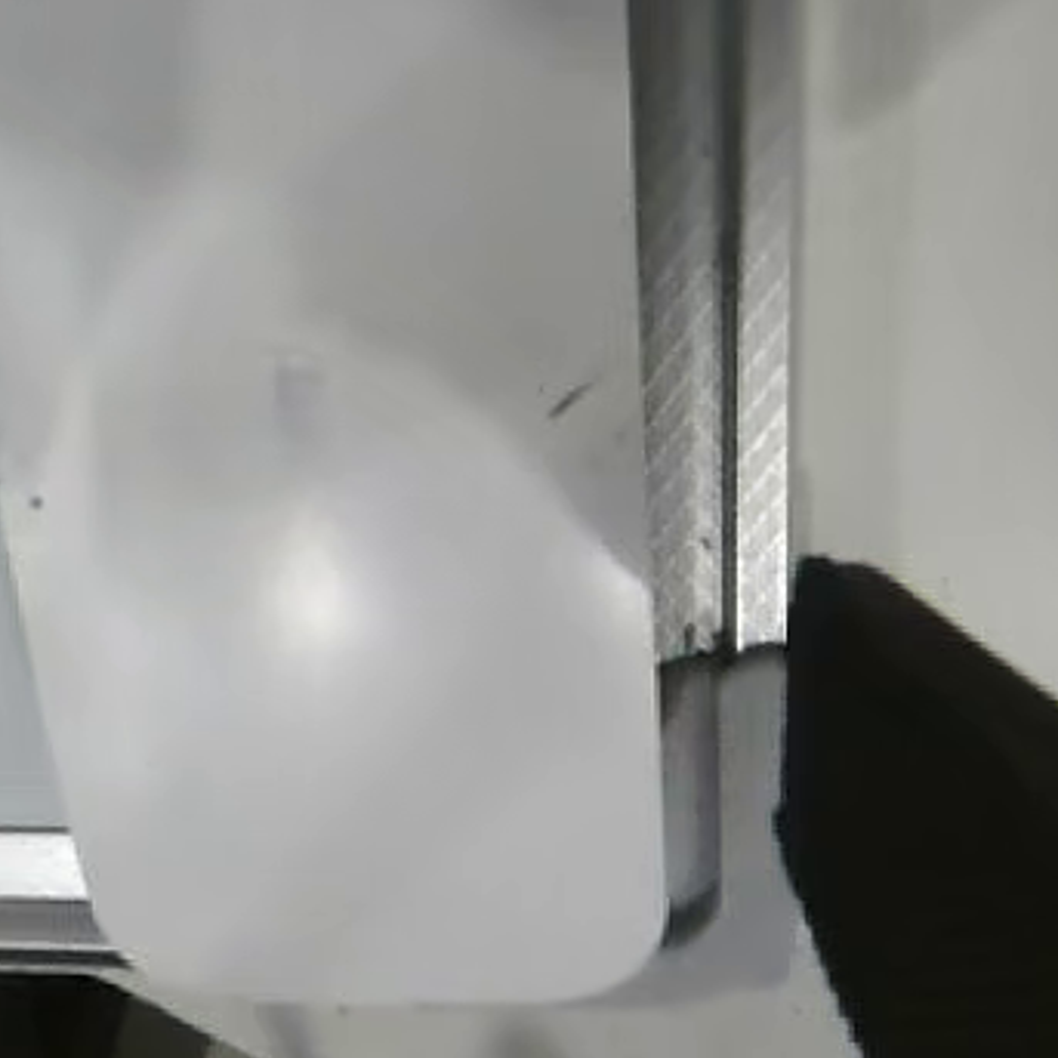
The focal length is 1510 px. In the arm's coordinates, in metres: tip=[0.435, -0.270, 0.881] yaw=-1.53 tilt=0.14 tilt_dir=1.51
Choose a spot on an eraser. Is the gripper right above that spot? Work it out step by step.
Eraser: pixel (319, 374)
Where the gripper would land: (360, 553)
Offset right in the image: about -0.004 m
Offset up in the image: about 0.018 m
Image right, in the arm's axes = (cos(yaw), sin(yaw)) = (cos(-1.53), sin(-1.53)) = (0.041, -0.999)
Image up, in the arm's axes = (-sin(yaw), cos(yaw)) = (0.999, 0.041)
Move = offset right * image right + offset up * image up = -0.004 * (0.041, -0.999) + 0.018 * (0.999, 0.041) = (0.018, 0.005) m
New position = tip + move = (0.435, -0.270) + (0.018, 0.005) = (0.453, -0.265) m
Distance to move = sqrt(0.018^2 + 0.005^2) = 0.019 m
Lined up (within 0.02 m)? 0.019 < 0.02, so yes
